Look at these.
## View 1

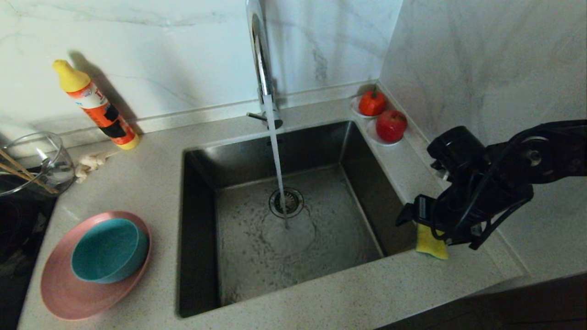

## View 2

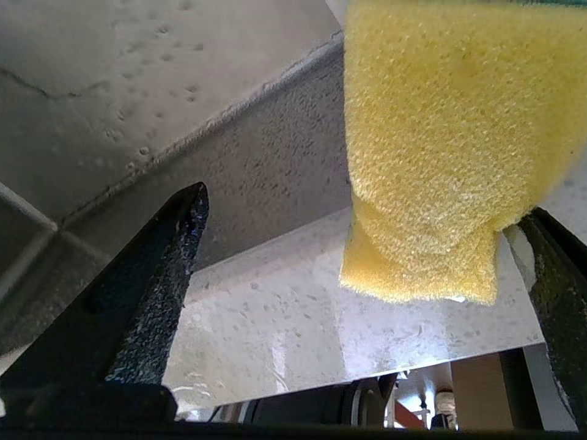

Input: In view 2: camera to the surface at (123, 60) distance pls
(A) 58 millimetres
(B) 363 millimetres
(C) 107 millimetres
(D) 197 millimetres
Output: B
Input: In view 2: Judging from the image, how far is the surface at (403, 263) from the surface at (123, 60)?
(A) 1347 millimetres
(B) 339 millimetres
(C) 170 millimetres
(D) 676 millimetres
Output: B
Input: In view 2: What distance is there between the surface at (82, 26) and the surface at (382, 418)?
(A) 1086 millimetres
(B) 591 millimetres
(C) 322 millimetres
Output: B
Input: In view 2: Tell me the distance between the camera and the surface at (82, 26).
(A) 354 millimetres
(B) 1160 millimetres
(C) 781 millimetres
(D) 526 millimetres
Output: A
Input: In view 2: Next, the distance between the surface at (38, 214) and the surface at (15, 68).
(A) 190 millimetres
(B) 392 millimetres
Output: A
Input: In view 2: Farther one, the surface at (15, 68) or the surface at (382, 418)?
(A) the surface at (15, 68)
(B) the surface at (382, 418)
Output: B
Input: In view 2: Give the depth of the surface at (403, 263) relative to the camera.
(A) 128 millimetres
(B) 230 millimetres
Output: A
